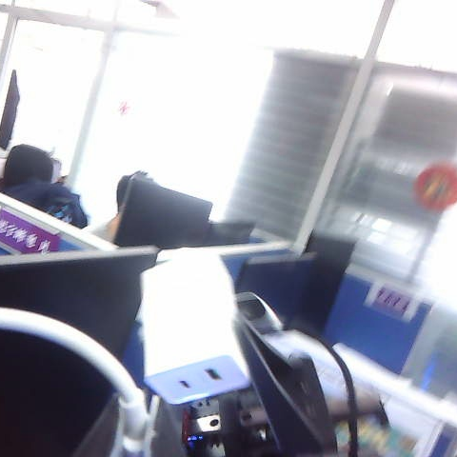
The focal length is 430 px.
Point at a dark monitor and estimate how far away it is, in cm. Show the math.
Pixel: (163, 218)
Edge pixels: (122, 209), (205, 231)
Span in pixels = √((205 − 122)² + (231 − 209)²) = 86 px
True span ≈ 27.9 cm
Depth = focal length × true span / span in pixels = 430 × 27.9 / 86 = 139.5 cm
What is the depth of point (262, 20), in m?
2.210
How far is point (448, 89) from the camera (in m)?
1.644
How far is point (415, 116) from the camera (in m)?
1.700
